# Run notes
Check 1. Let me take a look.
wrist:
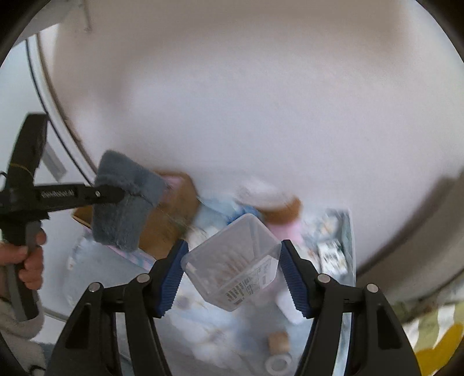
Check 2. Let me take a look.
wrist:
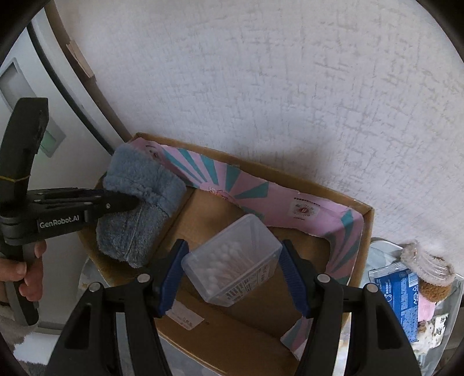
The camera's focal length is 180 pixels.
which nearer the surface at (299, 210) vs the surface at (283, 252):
surface at (283, 252)
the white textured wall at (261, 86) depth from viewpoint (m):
0.12
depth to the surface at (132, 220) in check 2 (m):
0.17
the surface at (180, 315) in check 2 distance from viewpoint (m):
0.14
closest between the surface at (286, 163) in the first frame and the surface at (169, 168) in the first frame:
surface at (286, 163) in the first frame
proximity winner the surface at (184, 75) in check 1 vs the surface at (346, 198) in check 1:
surface at (184, 75) in check 1
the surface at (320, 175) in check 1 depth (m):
0.29
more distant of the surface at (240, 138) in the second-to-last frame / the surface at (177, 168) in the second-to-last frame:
surface at (177, 168) in the second-to-last frame
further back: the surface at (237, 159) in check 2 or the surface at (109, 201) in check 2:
surface at (237, 159) in check 2
